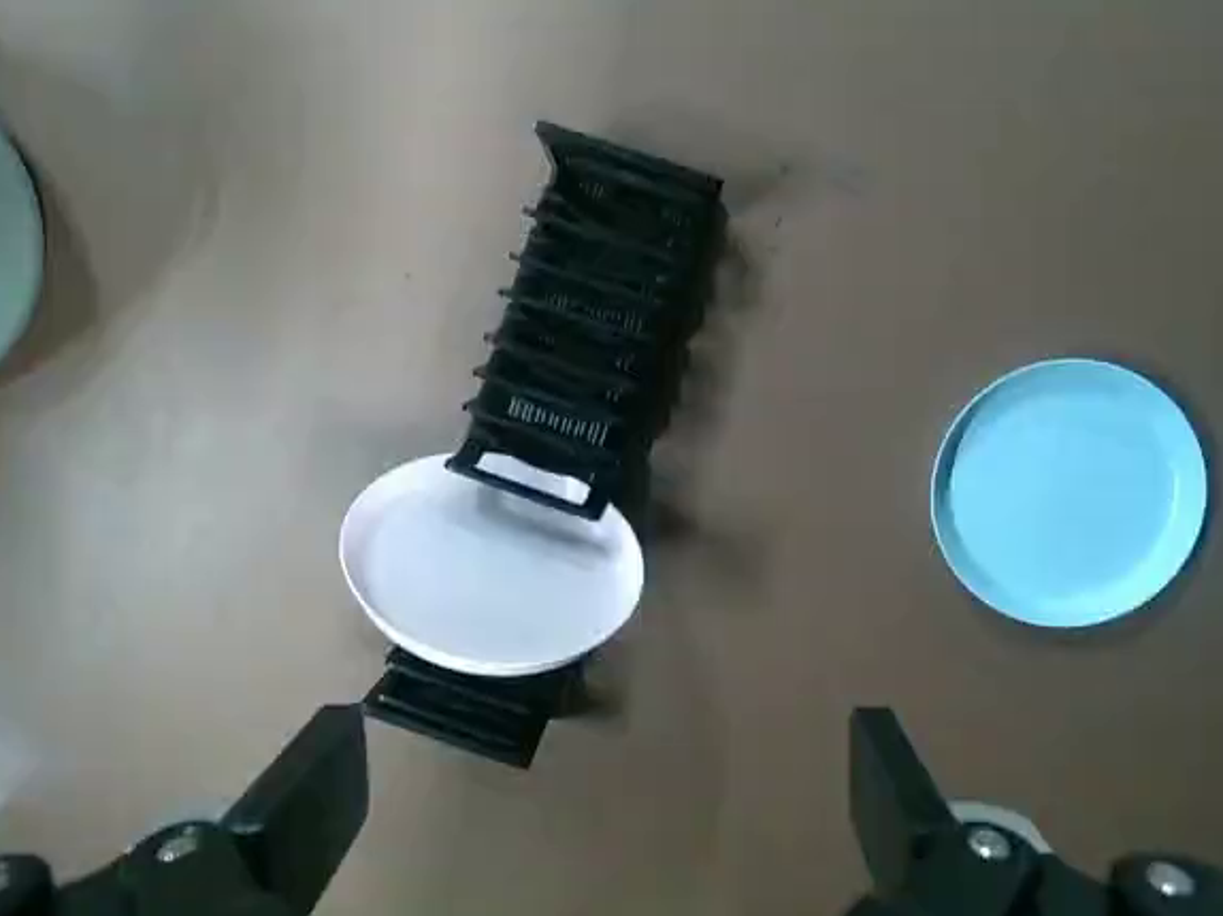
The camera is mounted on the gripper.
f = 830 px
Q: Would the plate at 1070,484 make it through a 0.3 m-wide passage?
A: Yep.
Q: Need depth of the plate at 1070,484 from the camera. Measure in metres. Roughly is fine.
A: 0.57 m.
